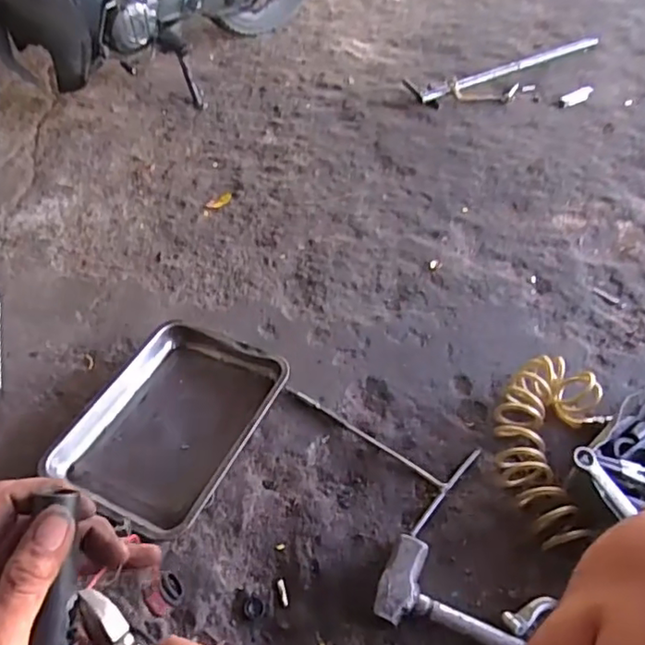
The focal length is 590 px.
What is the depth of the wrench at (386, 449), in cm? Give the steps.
Opposite edges: (285, 390), (481, 453)
Actual size parallel to the image plane ~ 32.4 cm
Size in the image = sqrt((481 - 285)**2 + (453 - 390)**2) = 206 px
Depth = focal length * actual size / size in the image = 590 * 32.4 / 206 = 92.8 cm
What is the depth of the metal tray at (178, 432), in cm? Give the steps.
Opposite edges: (225, 336), (105, 516)
Actual size parallel to the image plane ~ 34.9 cm
Size in the image = sqrt((225 - 105)**2 + (516 - 336)**2) = 216 px
Depth = focal length * actual size / size in the image = 590 * 34.9 / 216 = 95.3 cm
